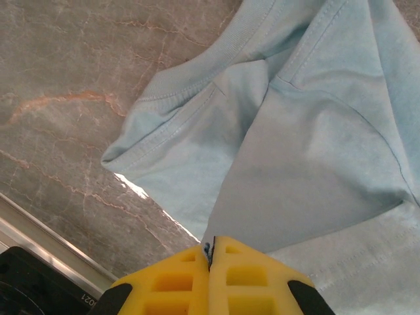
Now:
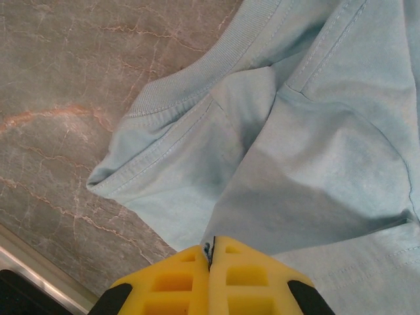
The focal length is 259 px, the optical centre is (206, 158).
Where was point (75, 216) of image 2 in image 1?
[85, 194]
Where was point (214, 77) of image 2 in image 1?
[216, 68]
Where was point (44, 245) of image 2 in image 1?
[54, 222]
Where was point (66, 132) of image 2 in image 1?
[79, 116]
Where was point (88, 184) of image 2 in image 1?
[102, 161]
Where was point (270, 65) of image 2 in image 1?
[264, 59]
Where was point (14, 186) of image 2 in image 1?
[27, 166]
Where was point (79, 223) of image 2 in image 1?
[89, 200]
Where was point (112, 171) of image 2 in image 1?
[125, 149]
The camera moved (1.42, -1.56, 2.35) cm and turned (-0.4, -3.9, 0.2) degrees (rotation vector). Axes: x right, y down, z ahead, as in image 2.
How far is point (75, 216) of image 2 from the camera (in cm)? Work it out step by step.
Same point in image 1: (85, 194)
Lens distortion: small
Corrected for the turn = (85, 194) rotated by (0.4, 3.9, -0.2) degrees = (106, 192)
Disparity in x = 106 - 75 = 31 px
Pixels from centre = 106 - 206 = -100 px
Depth = (focal length · move right - pixels from centre · move ahead) / disparity = (259 · 1.42 - (-100) · 2.35) / 31 = (367.78 - (-235)) / 31 = 602.78 / 31 = 19.4 cm
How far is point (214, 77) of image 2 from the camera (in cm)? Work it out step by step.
Same point in image 1: (216, 68)
Lens distortion: small
Corrected for the turn = (216, 68) rotated by (0.4, 3.9, -0.2) degrees = (233, 65)
Disparity in x = 233 - 214 = 19 px
Pixels from centre = 233 - 206 = 27 px
Depth = (focal length · move right - pixels from centre · move ahead) / disparity = (259 · 1.42 - 27 · 2.35) / 19 = (367.78 - 63.45) / 19 = 304.33 / 19 = 16.0 cm
